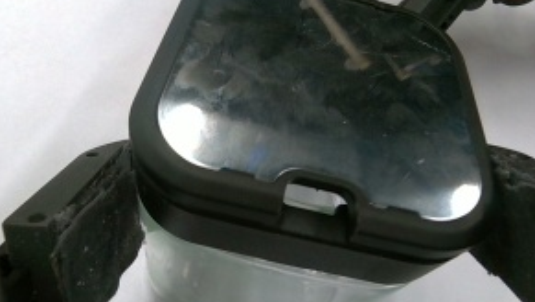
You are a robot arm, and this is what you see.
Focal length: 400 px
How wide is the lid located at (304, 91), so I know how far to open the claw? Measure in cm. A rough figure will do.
6 cm
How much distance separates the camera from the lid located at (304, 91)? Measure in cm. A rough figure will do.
8 cm
